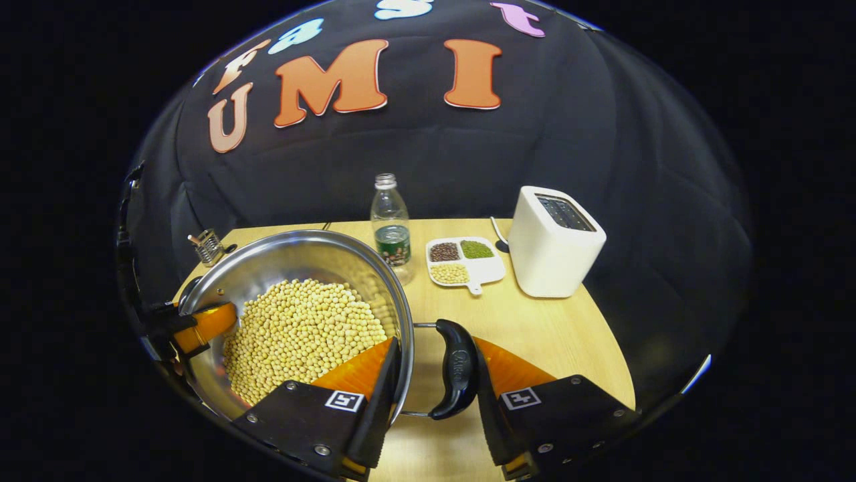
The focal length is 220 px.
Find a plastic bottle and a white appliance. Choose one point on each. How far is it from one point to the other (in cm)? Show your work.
Plastic bottle: at (390, 216), depth ≈ 30.3 cm
White appliance: at (557, 238), depth ≈ 26.7 cm
Difference in the image plane ≈ 23.7 cm
Depth difference = 30.3 - 26.7 = 3.6 cm
Distance = √(difference in the image plane² + depth difference²) = √(23.7² + 3.6²) = 24.0 cm
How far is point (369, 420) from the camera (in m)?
0.06
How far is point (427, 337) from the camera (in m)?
0.31
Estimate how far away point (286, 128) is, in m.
0.43
